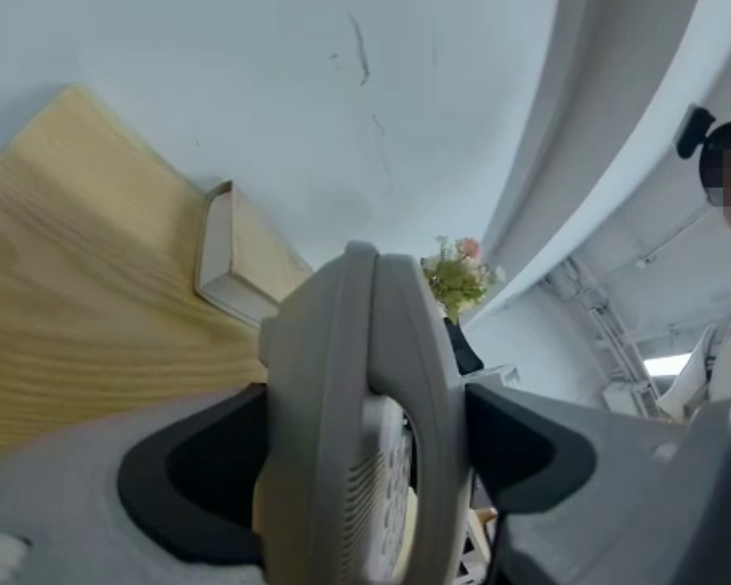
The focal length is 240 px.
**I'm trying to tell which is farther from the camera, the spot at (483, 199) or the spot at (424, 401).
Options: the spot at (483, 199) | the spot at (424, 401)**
the spot at (483, 199)

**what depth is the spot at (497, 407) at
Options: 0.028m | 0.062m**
0.062m

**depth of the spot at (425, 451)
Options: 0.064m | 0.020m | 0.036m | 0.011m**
0.064m

